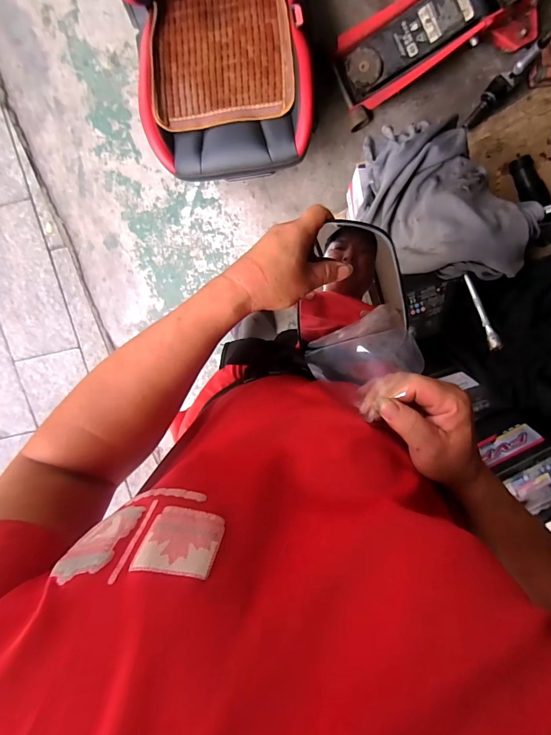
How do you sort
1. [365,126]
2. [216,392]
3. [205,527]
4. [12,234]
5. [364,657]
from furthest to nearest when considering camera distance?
[12,234]
[365,126]
[216,392]
[205,527]
[364,657]

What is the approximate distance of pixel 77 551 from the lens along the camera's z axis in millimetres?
217

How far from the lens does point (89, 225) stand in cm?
154.9

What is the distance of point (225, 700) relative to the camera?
0.155m

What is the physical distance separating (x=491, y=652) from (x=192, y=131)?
127.8 centimetres

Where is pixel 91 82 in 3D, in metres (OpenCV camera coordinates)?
(-0.688, -1.090, 1.419)

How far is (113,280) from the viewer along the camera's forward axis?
1.582m

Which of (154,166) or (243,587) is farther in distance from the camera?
(154,166)

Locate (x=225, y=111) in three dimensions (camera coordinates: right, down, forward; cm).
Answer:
(-13.8, -74.9, 105.1)

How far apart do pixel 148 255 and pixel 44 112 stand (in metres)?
0.710

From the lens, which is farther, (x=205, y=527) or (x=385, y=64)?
(x=385, y=64)

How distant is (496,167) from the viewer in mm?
1168

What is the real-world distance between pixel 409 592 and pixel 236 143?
1191 millimetres

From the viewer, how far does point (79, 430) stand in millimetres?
317

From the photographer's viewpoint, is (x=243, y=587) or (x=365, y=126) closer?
(x=243, y=587)

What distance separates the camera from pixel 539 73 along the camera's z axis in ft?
3.452

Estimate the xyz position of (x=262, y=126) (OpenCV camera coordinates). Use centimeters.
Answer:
(-2.9, -70.1, 103.8)

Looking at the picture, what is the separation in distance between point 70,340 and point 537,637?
176.8cm

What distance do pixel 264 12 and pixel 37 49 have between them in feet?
3.355

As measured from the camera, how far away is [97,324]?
1629 millimetres

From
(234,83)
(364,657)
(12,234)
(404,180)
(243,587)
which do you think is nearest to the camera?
(364,657)

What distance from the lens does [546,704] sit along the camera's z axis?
0.167 meters

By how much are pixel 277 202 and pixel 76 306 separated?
96.3 cm
